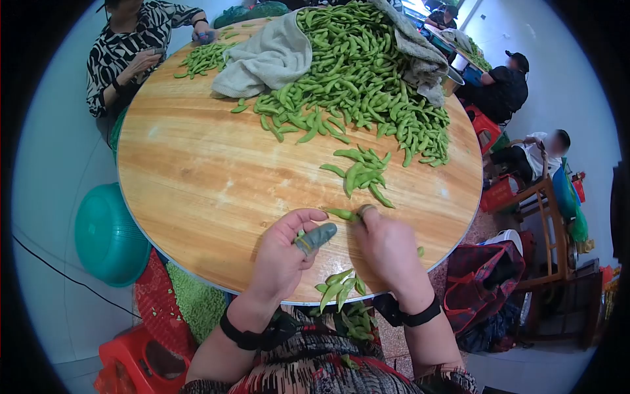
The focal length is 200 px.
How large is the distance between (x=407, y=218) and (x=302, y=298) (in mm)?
236

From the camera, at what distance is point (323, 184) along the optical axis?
0.344 meters

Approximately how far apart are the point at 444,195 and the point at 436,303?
0.253 metres

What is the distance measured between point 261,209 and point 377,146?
0.857ft

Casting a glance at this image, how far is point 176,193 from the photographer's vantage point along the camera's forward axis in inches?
11.44

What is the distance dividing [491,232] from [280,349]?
6.303ft

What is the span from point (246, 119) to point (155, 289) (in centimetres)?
67.6

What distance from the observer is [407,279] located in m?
0.240

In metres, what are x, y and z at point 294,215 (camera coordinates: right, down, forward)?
(-0.033, 0.004, 0.262)

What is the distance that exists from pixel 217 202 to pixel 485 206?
6.086ft

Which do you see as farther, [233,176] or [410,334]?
[233,176]

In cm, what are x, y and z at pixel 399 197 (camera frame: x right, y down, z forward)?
(15.2, -2.7, 36.3)

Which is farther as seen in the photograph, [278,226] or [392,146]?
[392,146]

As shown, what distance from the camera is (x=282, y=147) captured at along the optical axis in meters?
0.350

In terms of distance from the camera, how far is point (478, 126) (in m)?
1.147

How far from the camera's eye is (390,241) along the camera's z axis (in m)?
0.252

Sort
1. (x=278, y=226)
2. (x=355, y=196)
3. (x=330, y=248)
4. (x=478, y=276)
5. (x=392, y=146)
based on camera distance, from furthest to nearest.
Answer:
(x=478, y=276) > (x=392, y=146) > (x=355, y=196) > (x=330, y=248) > (x=278, y=226)

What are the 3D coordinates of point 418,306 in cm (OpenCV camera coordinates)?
(13.8, 13.1, 23.3)

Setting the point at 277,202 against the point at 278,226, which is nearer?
the point at 278,226

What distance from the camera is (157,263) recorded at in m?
0.555

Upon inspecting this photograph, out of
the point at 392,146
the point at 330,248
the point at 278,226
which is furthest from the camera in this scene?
the point at 392,146

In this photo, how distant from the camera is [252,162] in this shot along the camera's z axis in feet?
1.098

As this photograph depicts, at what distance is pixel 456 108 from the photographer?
0.547m
